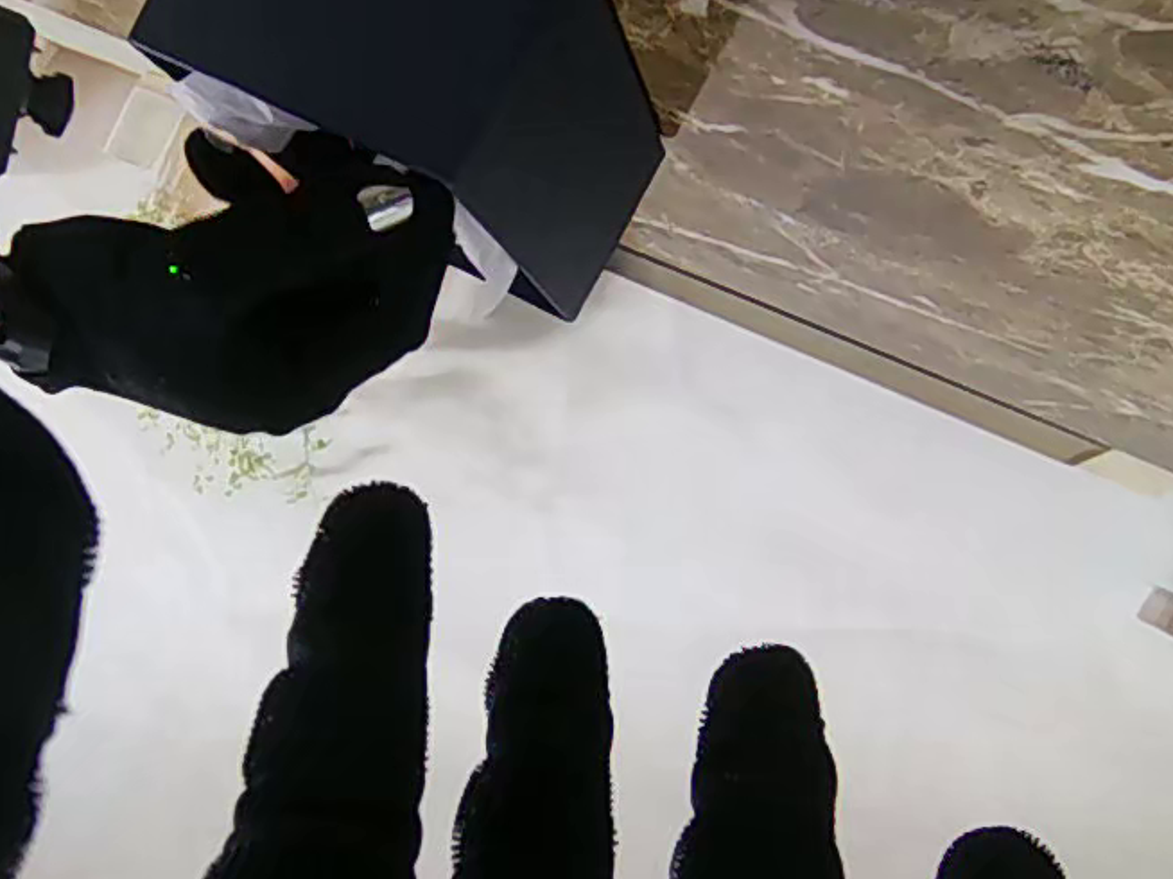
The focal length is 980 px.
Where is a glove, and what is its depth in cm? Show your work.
Position in the image: (232, 314)
Edges: (50, 354), (451, 240)
Apparent span = √((451 - 50)² + (354 - 240)²) = 417 px
True span ≈ 13.0 cm
Depth = focal length × true span / apparent span = 980 × 13.0 / 417 = 30.6 cm
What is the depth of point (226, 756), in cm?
73.0
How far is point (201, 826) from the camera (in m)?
0.73
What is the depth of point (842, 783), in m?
0.55
